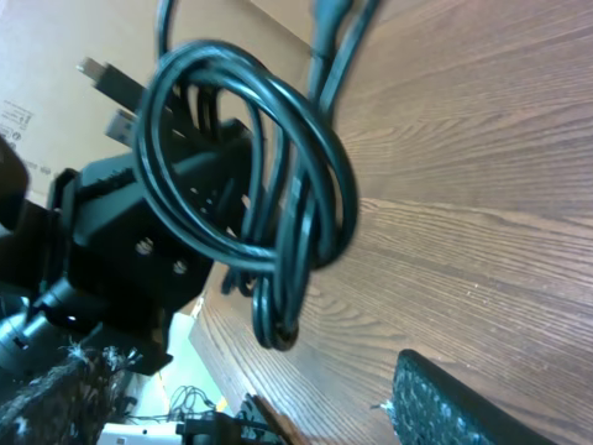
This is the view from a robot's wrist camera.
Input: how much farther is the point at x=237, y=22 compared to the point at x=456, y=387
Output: 917 mm
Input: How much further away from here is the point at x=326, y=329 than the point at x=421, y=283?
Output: 103 mm
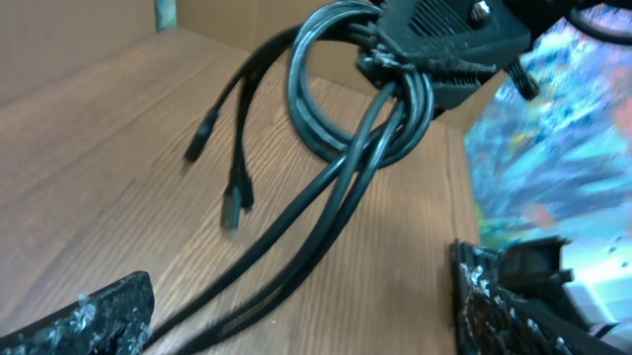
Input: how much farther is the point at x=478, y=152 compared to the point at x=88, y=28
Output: 259 mm
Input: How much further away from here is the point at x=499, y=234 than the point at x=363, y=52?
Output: 898 mm
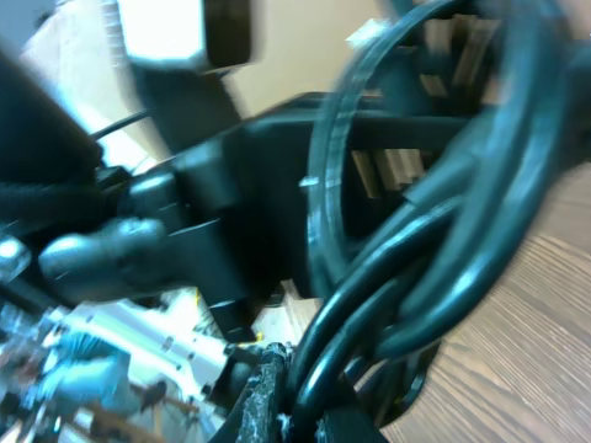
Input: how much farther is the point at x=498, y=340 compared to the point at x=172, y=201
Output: 313 mm
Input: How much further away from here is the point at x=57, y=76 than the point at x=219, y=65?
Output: 674 mm
